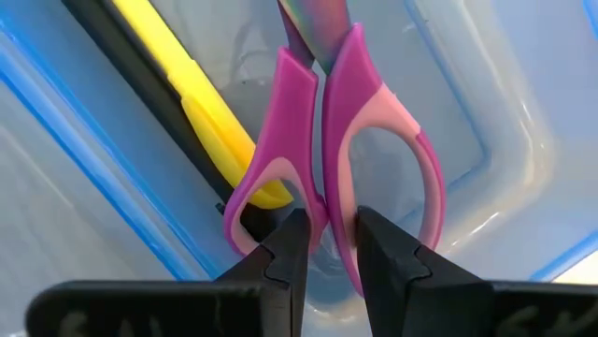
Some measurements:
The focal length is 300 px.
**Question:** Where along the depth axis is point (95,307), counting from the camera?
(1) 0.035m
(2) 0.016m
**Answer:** 1

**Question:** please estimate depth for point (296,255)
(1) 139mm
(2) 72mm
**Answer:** 2

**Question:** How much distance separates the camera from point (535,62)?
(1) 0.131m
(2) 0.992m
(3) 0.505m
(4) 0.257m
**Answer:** 1

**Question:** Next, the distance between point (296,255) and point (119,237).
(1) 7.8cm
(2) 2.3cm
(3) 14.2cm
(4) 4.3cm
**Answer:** 1

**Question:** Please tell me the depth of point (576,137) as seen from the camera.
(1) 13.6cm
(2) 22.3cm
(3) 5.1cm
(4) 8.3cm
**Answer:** 1

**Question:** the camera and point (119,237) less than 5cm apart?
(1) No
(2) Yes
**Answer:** 1

